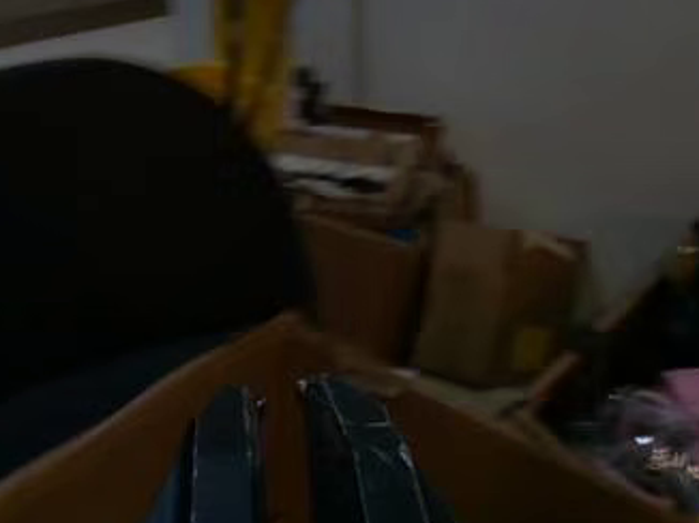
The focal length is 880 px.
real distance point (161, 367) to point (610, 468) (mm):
423
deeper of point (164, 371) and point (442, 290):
point (442, 290)
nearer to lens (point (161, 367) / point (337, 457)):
point (337, 457)
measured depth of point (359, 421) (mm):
96
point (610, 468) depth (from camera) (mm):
740
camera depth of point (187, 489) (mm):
79
